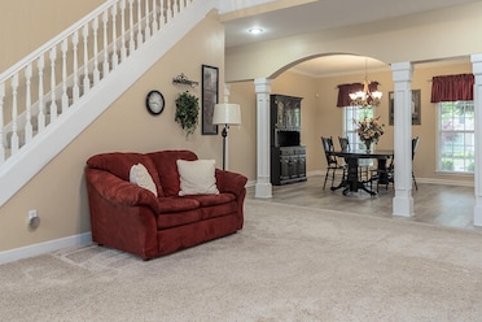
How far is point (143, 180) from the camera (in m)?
3.742
